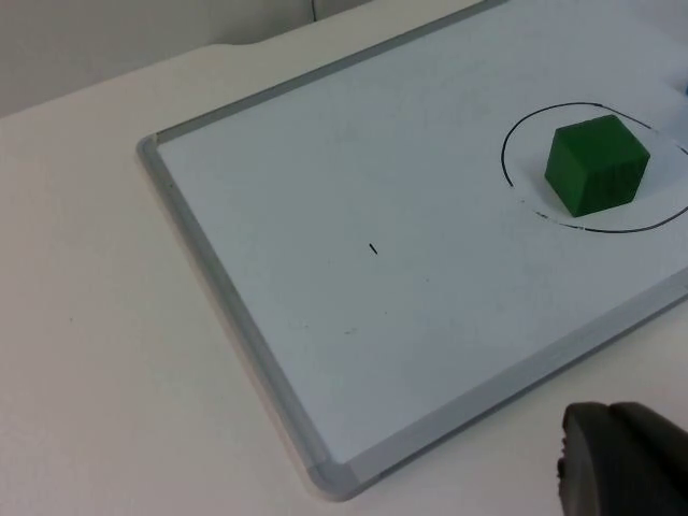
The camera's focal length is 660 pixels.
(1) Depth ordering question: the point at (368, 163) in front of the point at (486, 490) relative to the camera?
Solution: no
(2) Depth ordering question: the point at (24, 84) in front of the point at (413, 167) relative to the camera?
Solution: no
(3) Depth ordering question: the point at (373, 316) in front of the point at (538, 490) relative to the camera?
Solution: no
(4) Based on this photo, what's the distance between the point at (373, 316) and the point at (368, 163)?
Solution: 164mm
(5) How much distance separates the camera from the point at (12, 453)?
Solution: 432mm
